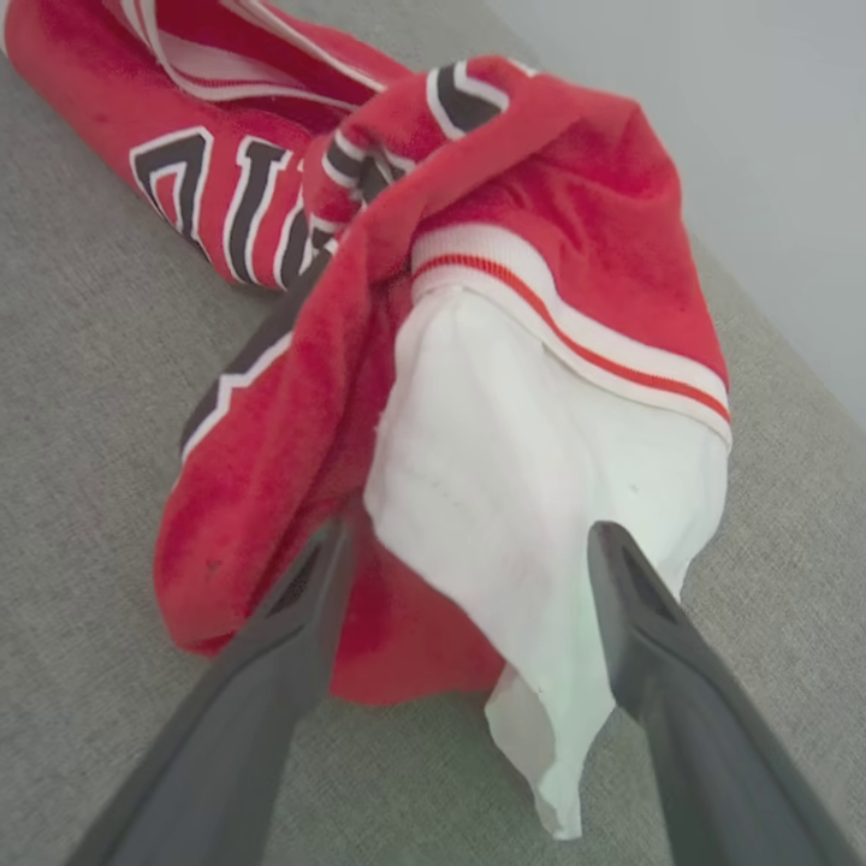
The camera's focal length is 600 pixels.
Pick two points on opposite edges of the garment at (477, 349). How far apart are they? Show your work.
Physical size ≈ 12.2 cm
Opposite edges: (182, 446), (695, 278)
Apparent size = √((695 - 182)² + (446 - 278)²) = 540 px
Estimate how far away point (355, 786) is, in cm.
14.5
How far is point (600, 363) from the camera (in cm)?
13.6
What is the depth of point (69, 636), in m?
0.139
